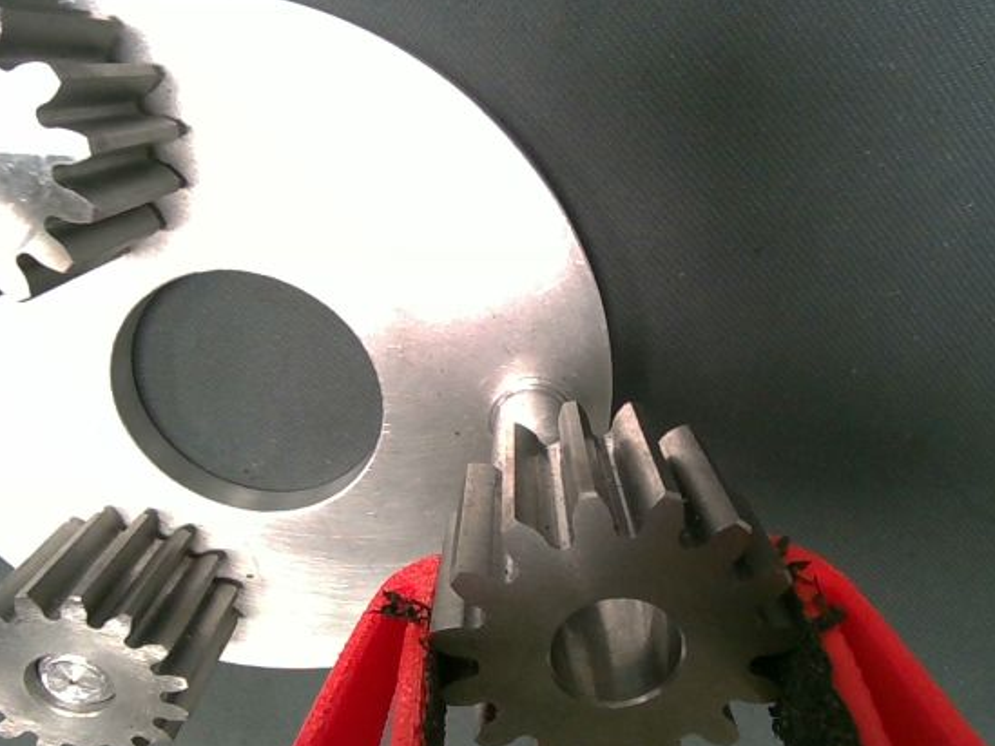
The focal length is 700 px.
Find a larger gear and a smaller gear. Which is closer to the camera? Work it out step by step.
Larger gear: at (647, 652), depth ≈ 8.3 cm
Smaller gear: at (95, 645), depth ≈ 12.2 cm
Depths: 8.3 < 12.2
Closer: larger gear
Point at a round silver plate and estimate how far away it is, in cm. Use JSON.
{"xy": [352, 181], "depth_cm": 11.7}
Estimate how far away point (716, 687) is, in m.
0.079
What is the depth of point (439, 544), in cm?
14.6
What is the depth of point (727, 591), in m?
0.075
